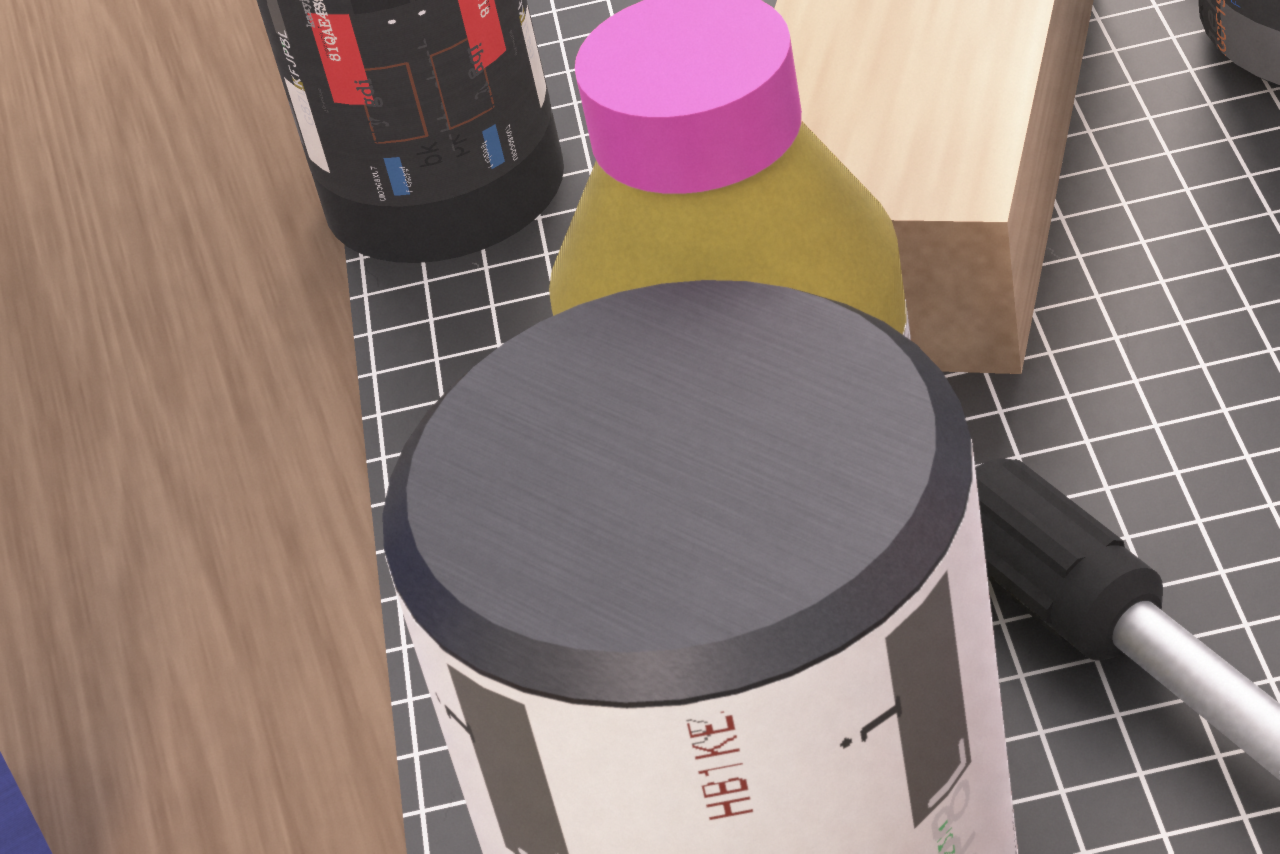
Query: What is the distance between the camera and the screwdriver seen at (1109, 602)? Answer in a sentence.
Result: It's roughly 41.8 centimetres from the lens.
Query: What is the distance between the camera and the point at (411, 507)? Answer in a sentence.
Result: It's roughly 32.2 centimetres from the lens.
Query: What is the distance between the camera and the point at (656, 771)? Answer in a sentence.
Result: It's roughly 30.6 centimetres from the lens.
Query: What is the distance between the camera and the point at (715, 797)? Answer in a sentence.
Result: It's roughly 30.9 centimetres from the lens.
